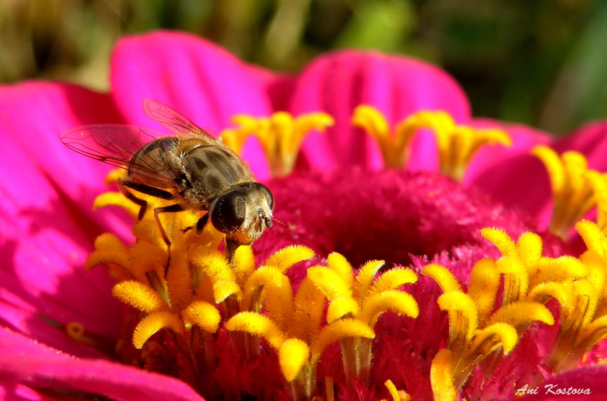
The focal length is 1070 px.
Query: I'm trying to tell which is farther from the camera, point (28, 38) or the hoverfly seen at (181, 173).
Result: point (28, 38)
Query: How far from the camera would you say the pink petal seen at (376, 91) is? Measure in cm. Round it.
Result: ~8 cm
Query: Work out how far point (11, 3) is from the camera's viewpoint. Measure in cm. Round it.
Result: ~9 cm
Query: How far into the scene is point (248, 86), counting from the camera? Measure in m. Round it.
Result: ~0.08 m
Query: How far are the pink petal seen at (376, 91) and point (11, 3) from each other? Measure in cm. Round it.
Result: ~3 cm
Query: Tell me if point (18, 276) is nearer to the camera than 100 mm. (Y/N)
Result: Y
